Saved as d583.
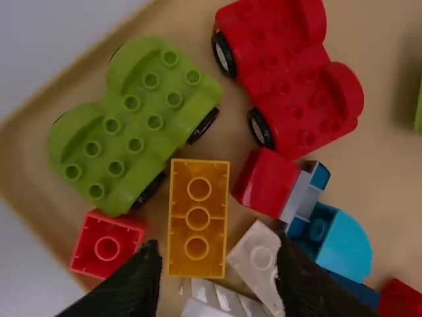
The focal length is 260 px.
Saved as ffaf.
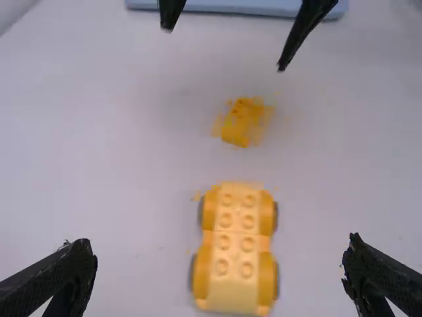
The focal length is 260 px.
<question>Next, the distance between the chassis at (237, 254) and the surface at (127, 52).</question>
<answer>34 cm</answer>
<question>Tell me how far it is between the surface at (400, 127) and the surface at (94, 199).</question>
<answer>32 cm</answer>
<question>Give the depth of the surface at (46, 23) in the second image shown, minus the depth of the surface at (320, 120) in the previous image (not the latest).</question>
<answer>29 cm</answer>
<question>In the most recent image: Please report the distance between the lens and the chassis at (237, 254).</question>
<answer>17 cm</answer>
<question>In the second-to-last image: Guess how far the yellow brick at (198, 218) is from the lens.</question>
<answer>14 cm</answer>
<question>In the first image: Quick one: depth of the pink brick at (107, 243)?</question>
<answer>14 cm</answer>
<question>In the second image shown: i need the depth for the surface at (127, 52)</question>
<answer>38 cm</answer>
